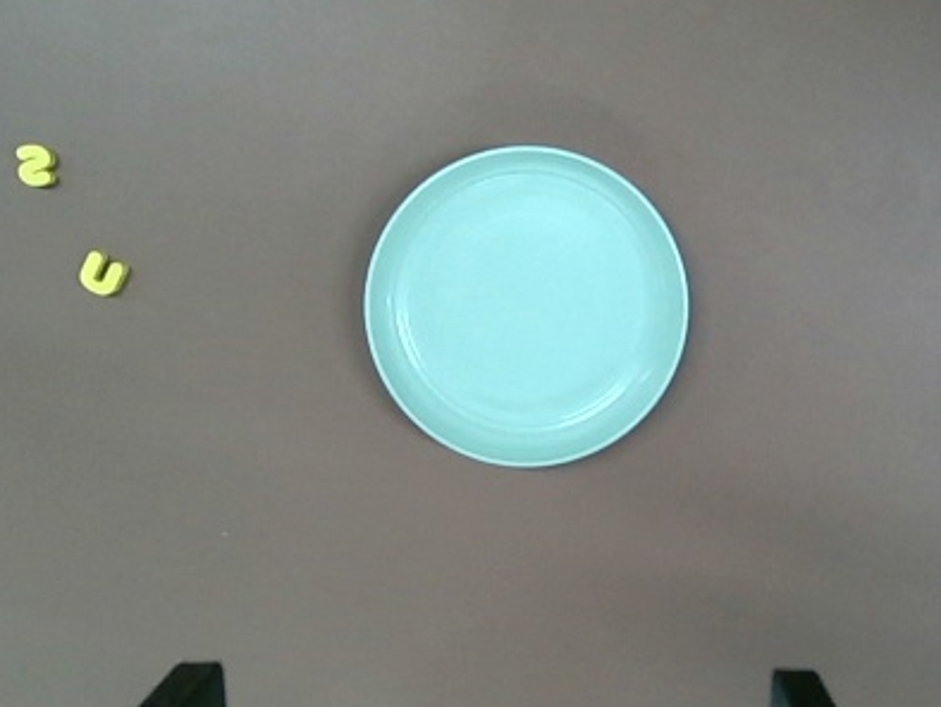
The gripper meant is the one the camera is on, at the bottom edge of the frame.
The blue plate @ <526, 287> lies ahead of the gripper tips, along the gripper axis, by 431 millimetres.
